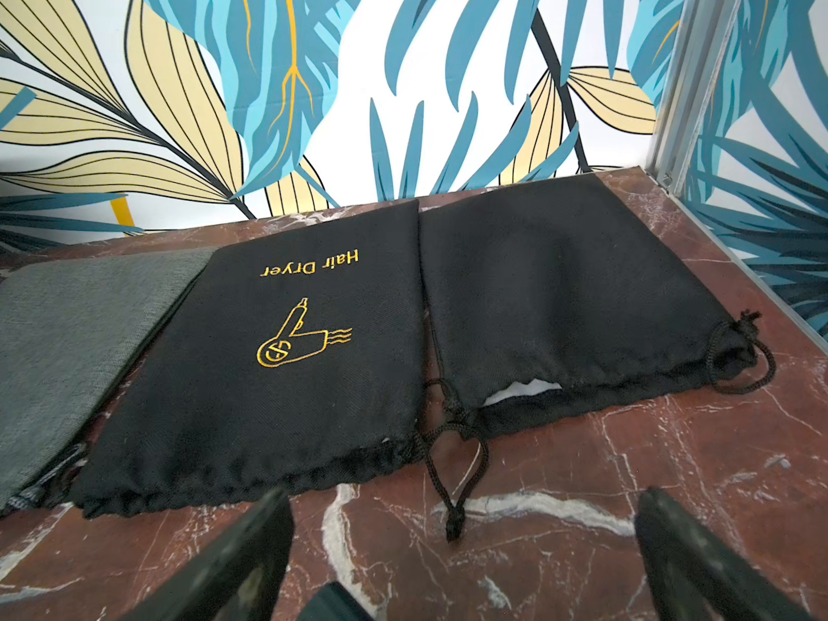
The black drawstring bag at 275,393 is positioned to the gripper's left.
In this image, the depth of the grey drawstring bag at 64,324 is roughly 314 millimeters.
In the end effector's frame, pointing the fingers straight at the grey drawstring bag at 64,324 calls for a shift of 361 millimeters to the left and 67 millimeters down.
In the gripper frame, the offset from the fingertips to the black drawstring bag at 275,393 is 125 millimeters to the left, 64 millimeters down and 120 millimeters forward.
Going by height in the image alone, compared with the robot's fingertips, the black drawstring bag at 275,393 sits higher.
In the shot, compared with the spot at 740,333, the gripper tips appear lower.
